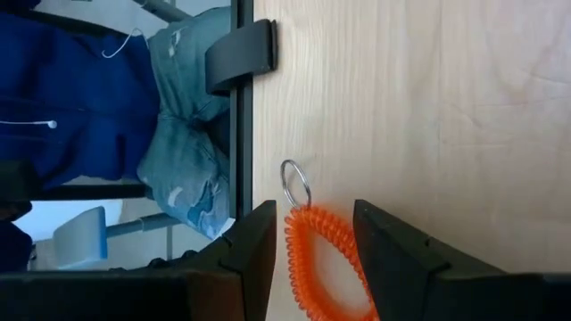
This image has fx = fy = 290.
1. Compare the depth of the spot at pixel (256, 101) and the spot at pixel (353, 199). Which is farther?
spot at pixel (256, 101)
2. Compare the depth of the spot at pixel (499, 18) and the spot at pixel (340, 236). Which is farther?
spot at pixel (340, 236)
3. Compare the depth of the spot at pixel (518, 61) and the spot at pixel (132, 140). Which is farther?
spot at pixel (132, 140)
4. What depth would a depth sensor at the camera report for the spot at pixel (354, 234) (inches)?
4.1
